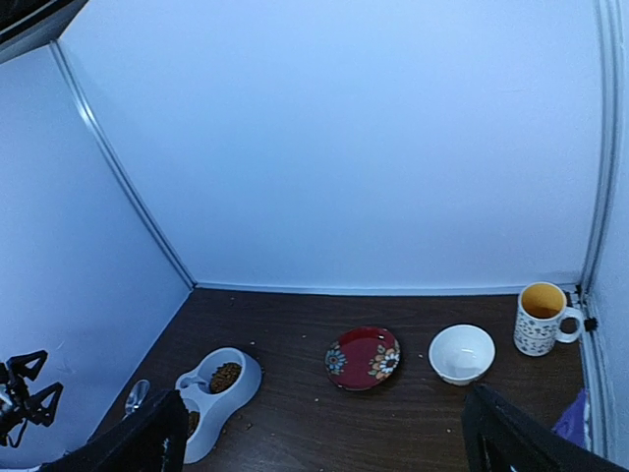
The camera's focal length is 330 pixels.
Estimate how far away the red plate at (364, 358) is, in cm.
66.9
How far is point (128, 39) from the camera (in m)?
0.609
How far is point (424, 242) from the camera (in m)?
0.688
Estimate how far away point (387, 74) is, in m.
0.505
